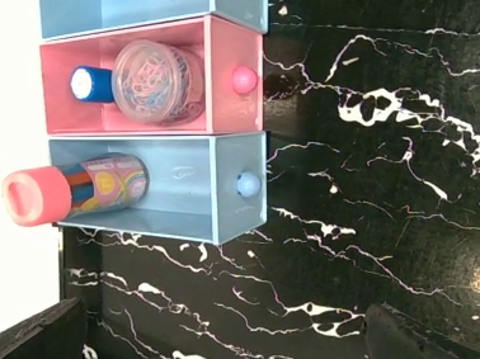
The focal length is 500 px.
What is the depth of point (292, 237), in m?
0.395
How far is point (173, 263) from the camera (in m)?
0.461
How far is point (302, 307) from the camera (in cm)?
40.2
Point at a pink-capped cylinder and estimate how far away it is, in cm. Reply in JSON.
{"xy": [47, 194], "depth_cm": 35.1}
